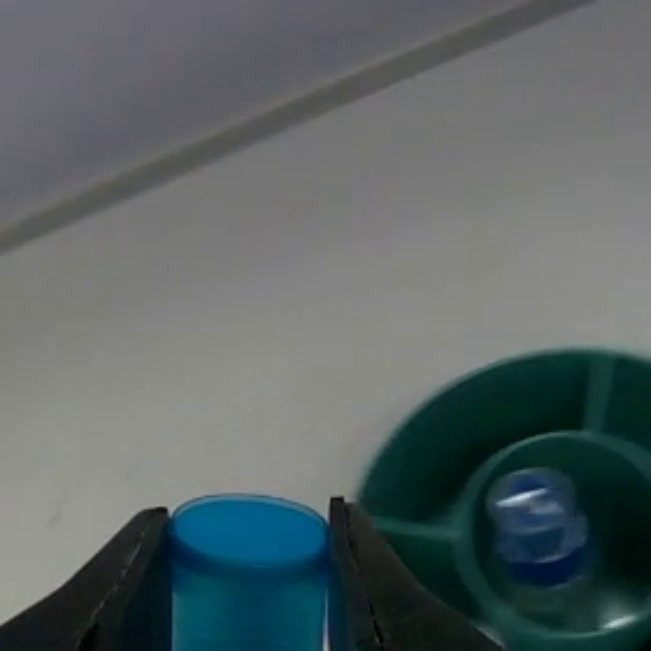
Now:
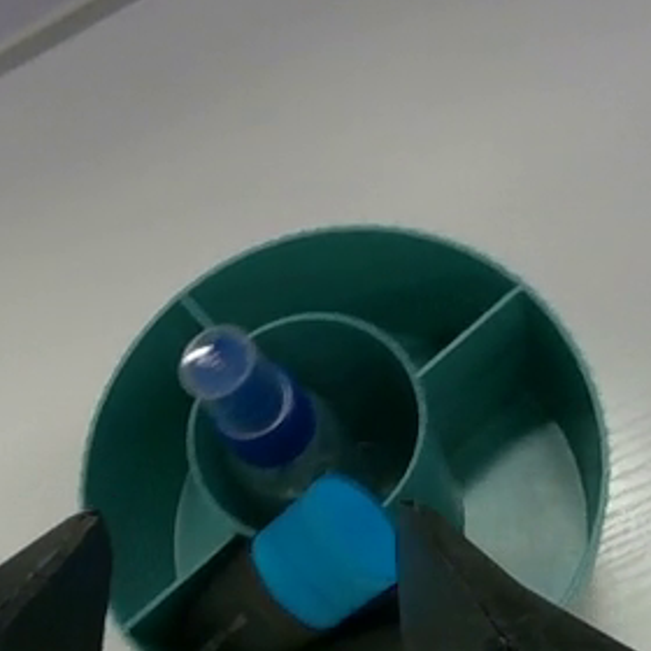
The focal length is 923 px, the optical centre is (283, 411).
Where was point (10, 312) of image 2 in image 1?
[230, 370]
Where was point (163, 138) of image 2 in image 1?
[383, 225]
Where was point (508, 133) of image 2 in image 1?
out of view
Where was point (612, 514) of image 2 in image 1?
out of view
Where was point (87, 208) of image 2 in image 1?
[307, 282]
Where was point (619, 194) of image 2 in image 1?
out of view
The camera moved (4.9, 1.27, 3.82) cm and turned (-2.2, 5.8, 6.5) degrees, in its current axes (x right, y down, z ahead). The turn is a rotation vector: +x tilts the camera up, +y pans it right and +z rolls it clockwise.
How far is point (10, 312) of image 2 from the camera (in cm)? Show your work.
Match in image 1: (230, 370)
Lens distortion: small
Without the rotation = (230, 370) rotated by (2.2, -5.8, -6.5) degrees = (129, 345)
Parallax in x = 129 - 10 = 119 px
Pixels from centre = 129 - 283 = -154 px
Depth = (focal length * move right - pixels from centre * move ahead) / parallax = (923 * 4.9 - (-154) * 3.82) / 119 = (4522.7 - (-588.28)) / 119 = 5110.98 / 119 = 42.9 cm
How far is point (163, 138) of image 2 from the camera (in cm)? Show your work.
Match in image 1: (383, 225)
Lens distortion: small
Without the rotation = (383, 225) rotated by (2.2, -5.8, -6.5) degrees = (266, 184)
Parallax in x = 266 - 163 = 103 px
Pixels from centre = 266 - 283 = -17 px
Depth = (focal length * move right - pixels from centre * move ahead) / parallax = (923 * 4.9 - (-17) * 3.82) / 103 = (4522.7 - (-64.94)) / 103 = 4587.64 / 103 = 44.5 cm
